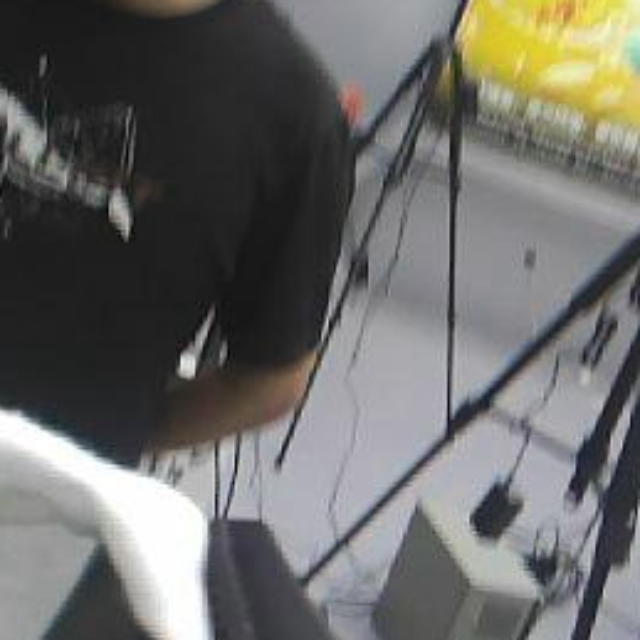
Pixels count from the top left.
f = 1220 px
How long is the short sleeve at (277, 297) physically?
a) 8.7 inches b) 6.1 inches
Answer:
a
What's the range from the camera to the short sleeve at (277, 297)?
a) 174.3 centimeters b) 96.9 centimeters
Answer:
b
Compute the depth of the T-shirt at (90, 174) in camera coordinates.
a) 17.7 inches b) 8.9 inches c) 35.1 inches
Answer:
c
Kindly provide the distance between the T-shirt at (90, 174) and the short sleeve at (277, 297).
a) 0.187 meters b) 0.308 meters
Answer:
a
